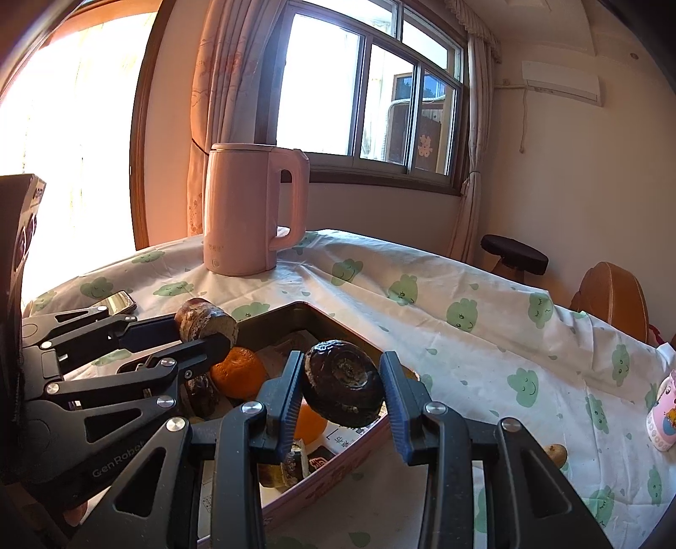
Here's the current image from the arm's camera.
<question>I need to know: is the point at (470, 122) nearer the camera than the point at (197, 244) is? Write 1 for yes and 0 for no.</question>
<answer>0</answer>
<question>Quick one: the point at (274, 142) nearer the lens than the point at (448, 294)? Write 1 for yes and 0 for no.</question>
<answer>0</answer>
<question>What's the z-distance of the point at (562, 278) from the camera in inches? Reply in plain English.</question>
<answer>The camera is 65.1 inches from the point at (562, 278).</answer>
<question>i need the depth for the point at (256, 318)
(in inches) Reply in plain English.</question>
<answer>9.1 inches, roughly.</answer>
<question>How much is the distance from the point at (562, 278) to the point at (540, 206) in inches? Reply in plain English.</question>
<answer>Roughly 26.2 inches.</answer>
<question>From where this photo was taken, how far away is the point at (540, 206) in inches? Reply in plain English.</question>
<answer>66.6 inches or so.</answer>
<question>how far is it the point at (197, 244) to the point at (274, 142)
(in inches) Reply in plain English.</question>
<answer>Roughly 32.7 inches.</answer>
